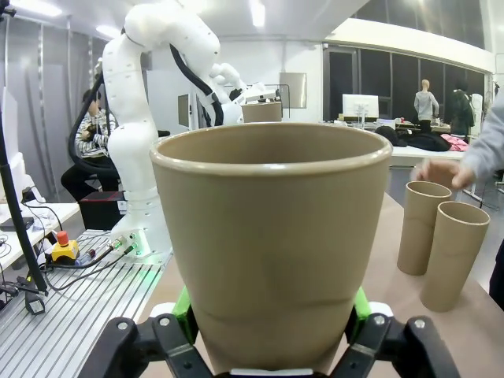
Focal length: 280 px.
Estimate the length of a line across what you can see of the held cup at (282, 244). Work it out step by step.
True size: about 6.1 cm
Opposite edges: (174, 251), (373, 239)
Size in the image = sqrt((373 - 174)^2 + (251 - 239)^2) = 199 px
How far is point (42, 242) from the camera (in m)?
0.789
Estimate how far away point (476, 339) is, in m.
0.282
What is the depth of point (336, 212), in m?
0.066
